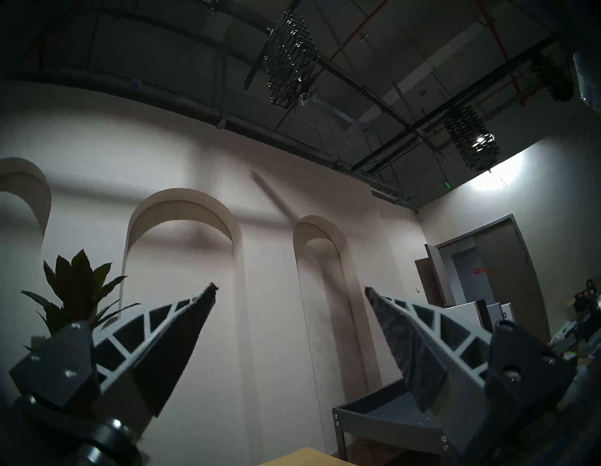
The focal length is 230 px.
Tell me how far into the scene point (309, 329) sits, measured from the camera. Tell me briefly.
Roughly 2.02 m.

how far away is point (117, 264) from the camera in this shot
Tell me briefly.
Maybe 1.22 m.

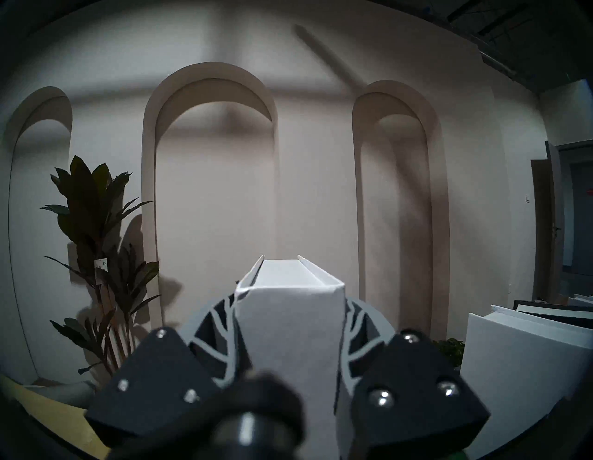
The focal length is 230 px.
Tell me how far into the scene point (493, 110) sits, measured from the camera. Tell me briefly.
Roughly 1.73 m.

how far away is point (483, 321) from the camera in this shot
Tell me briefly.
Maybe 0.18 m.

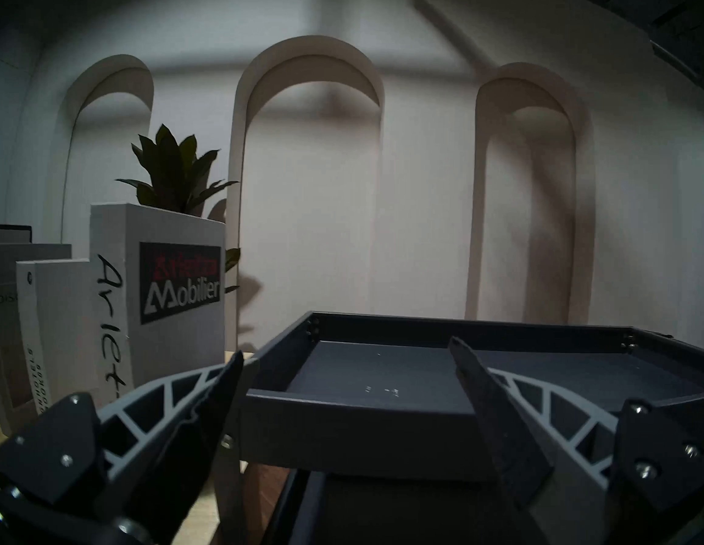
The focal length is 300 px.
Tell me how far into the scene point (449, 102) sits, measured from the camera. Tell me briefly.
Roughly 1.52 m.

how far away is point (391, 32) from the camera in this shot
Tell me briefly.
Maybe 1.49 m.

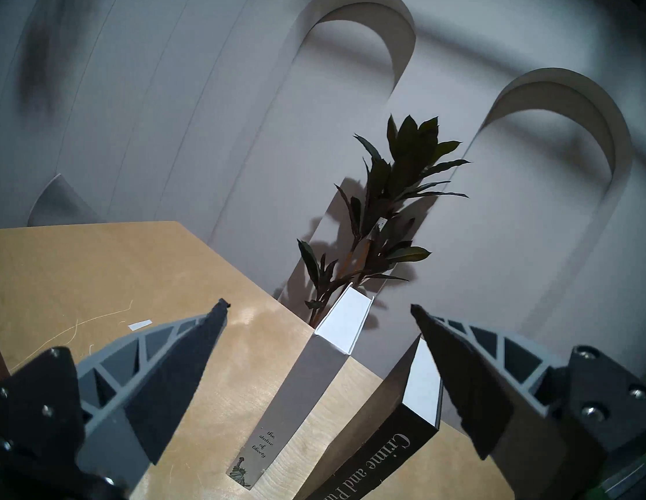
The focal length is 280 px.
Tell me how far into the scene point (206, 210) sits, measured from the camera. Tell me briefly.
Roughly 1.98 m.

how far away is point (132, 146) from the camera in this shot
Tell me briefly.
Maybe 1.62 m.

